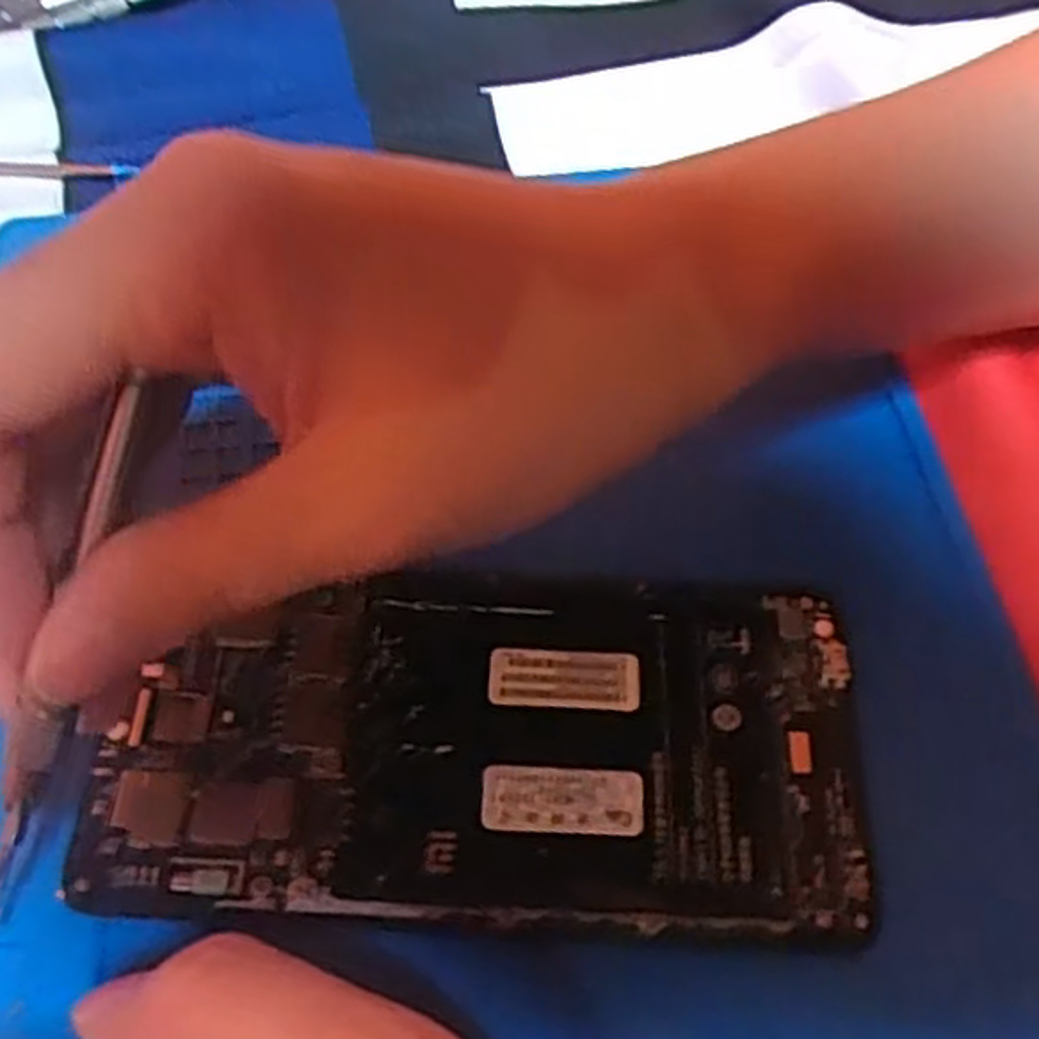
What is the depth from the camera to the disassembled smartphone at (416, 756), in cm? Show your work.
Opposite edges: (97, 741), (859, 772)
Physical span across the line of sight ~ 15.0 cm
Apparent span = sqrt((859 - 97)**2 + (772 - 741)**2) = 763 px
Focal length ~ 1100 px
Distance = focal length * physical span / apparent span = 1100 * 15.0 / 763 = 21.6 cm
